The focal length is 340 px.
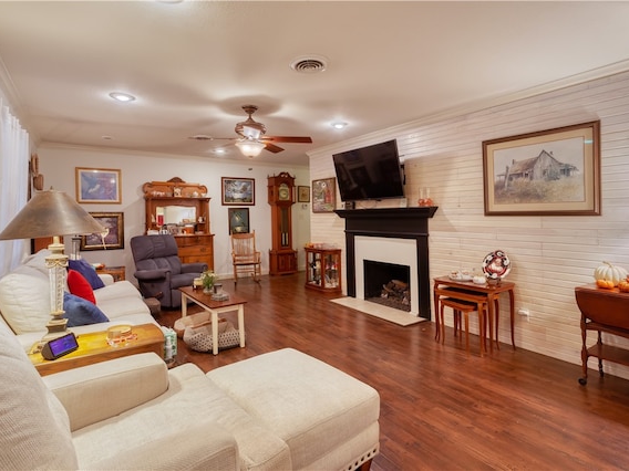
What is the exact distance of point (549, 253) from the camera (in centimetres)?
320

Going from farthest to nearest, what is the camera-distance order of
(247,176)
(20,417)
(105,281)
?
1. (247,176)
2. (105,281)
3. (20,417)

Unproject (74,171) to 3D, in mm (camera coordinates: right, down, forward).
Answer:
(-4029, -1070, 5765)

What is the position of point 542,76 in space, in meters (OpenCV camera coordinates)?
(1.95, -1.36, 2.94)

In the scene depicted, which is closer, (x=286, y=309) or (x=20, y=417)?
(x=20, y=417)

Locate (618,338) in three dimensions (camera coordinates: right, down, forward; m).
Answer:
(2.47, 0.84, 2.79)

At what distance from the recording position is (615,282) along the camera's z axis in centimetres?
252

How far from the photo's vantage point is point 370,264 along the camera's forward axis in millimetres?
5305

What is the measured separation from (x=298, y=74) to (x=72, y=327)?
2.48m

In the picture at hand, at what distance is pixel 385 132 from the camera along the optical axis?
15.8ft

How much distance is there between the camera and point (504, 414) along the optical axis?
2266 millimetres

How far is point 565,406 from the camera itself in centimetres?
236

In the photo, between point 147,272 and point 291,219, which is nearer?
point 147,272

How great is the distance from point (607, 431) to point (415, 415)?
1117 mm

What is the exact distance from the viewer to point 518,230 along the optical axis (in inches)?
135

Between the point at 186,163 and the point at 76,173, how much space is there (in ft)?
6.04

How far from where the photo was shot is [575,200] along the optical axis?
9.84ft

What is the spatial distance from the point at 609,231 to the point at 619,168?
1.67ft

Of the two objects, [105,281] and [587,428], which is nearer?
[587,428]

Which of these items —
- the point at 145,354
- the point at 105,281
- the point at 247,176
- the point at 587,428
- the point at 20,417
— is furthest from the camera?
the point at 247,176

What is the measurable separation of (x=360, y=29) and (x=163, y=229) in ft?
17.9

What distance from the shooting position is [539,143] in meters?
3.22

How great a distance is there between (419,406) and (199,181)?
601 centimetres
